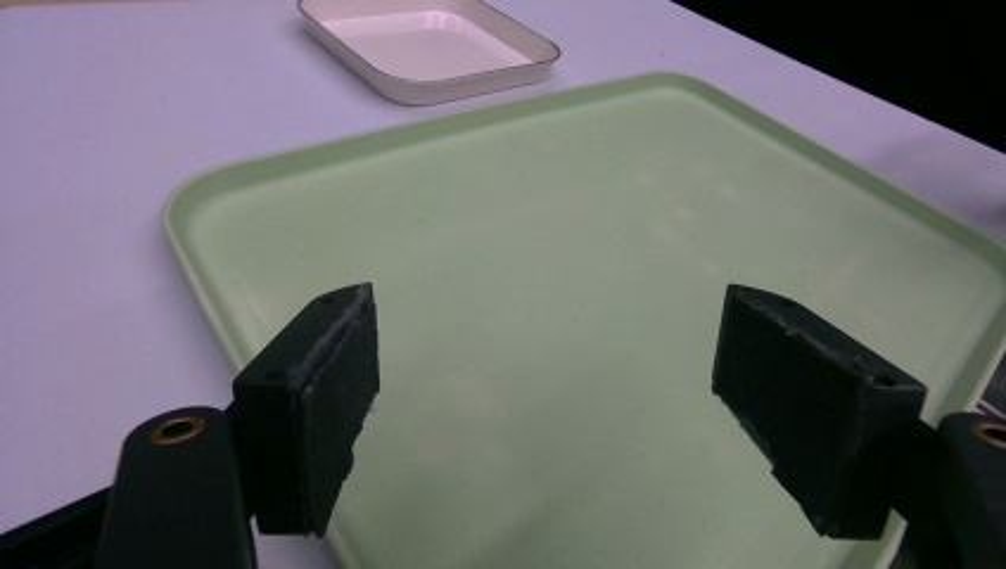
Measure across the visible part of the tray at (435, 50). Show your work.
Real size ≈ 16.1 cm
Edges: (335, 52), (558, 52)
Size in the image = 558 - 335 = 223 px
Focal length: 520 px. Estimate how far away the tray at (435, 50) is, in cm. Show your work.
Depth = focal length * real size / size in the image = 520 * 16.1 / 223 = 37.5 cm
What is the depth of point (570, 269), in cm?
23.5
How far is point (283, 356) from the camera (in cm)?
7.0
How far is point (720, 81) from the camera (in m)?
0.45
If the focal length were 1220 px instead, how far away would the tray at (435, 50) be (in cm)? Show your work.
Depth = focal length * real size / size in the image = 1220 * 16.1 / 223 = 88.1 cm
